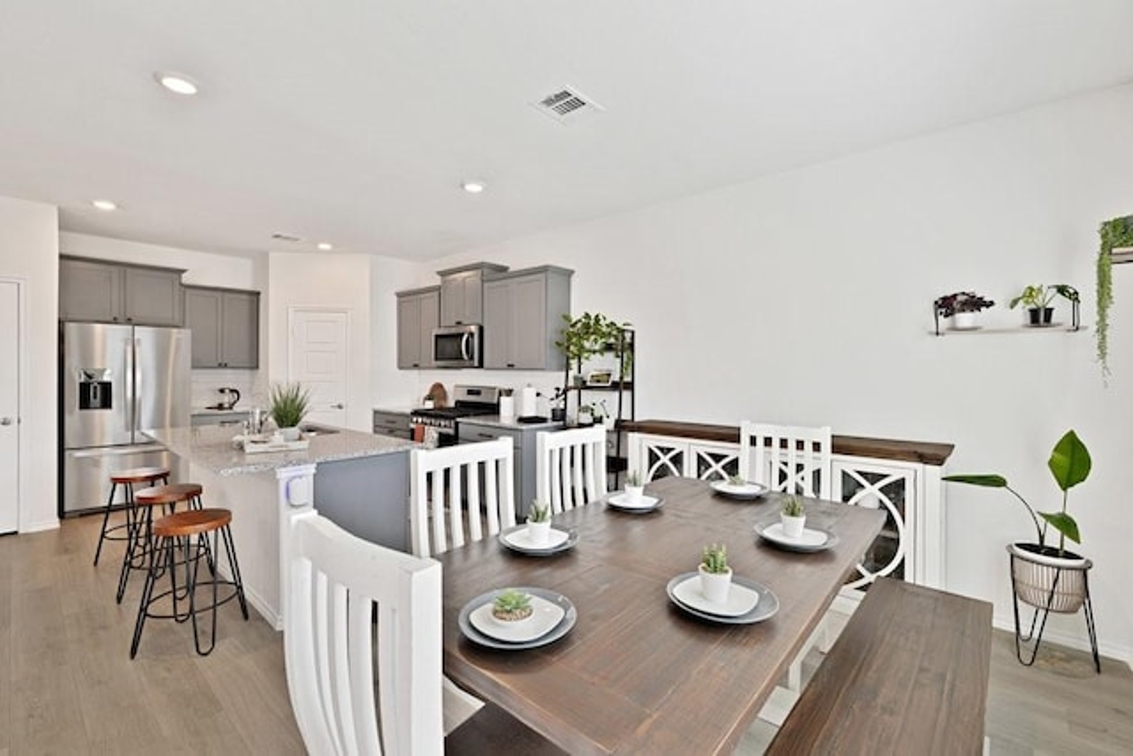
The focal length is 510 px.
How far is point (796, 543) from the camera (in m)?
1.657
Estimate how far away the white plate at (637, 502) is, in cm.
203.9
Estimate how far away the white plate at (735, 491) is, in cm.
223.4
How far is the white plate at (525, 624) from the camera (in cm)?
110.8
